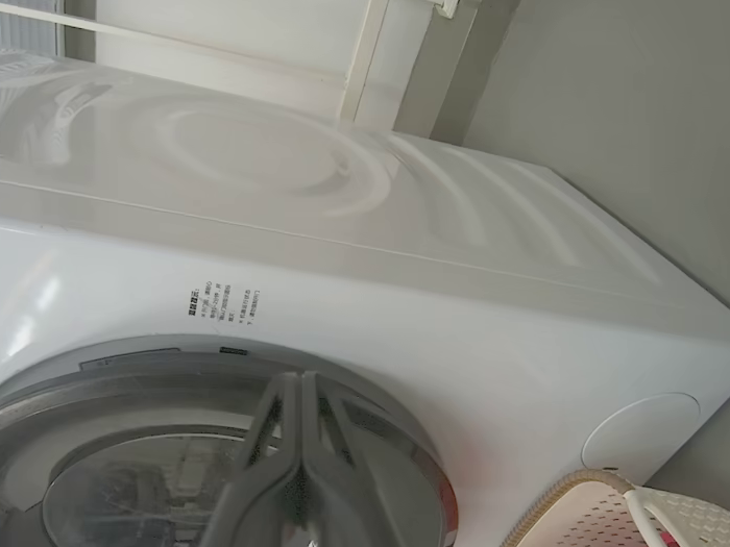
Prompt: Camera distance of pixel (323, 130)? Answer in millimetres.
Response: 627 mm

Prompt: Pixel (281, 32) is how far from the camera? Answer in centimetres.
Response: 104.5 cm

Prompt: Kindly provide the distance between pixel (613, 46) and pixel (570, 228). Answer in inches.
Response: 13.7 in

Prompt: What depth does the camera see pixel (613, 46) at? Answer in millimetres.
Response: 741 mm

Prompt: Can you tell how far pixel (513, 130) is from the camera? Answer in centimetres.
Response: 92.7 cm

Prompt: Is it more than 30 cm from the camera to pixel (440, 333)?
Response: Yes

